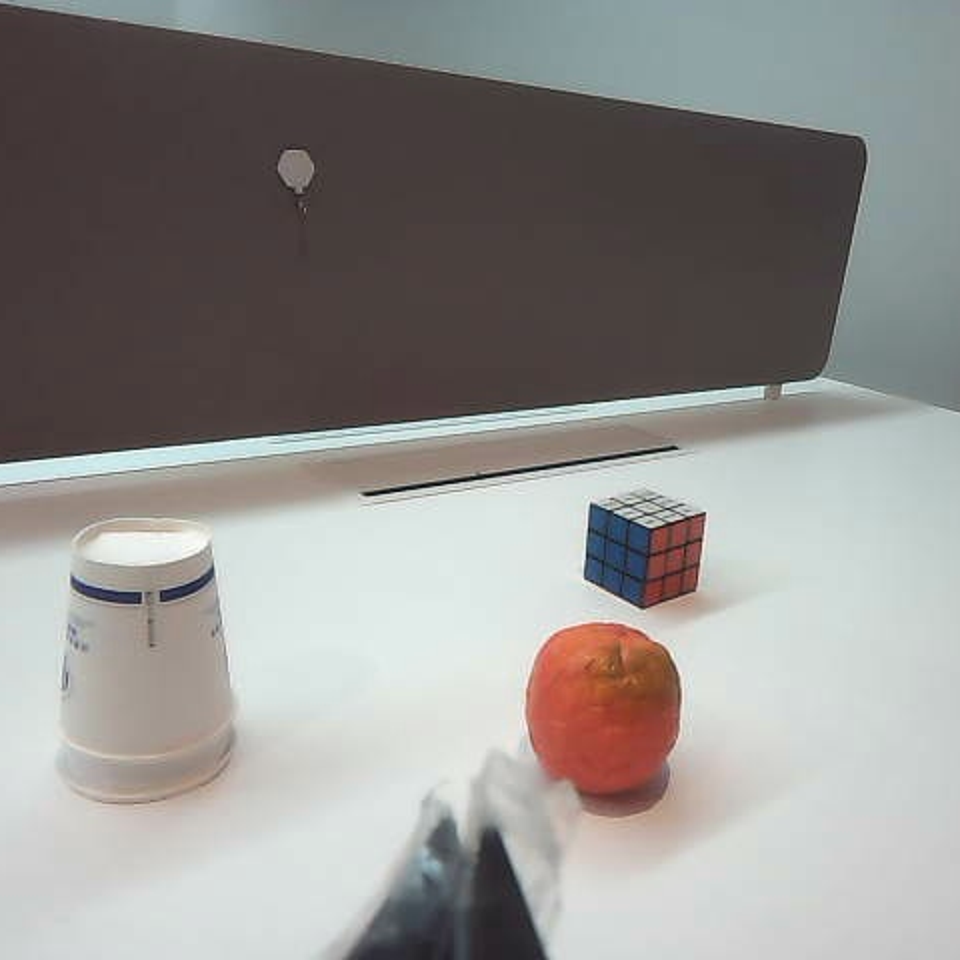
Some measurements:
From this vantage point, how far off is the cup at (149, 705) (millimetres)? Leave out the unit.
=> 377
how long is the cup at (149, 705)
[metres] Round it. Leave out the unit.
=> 0.12
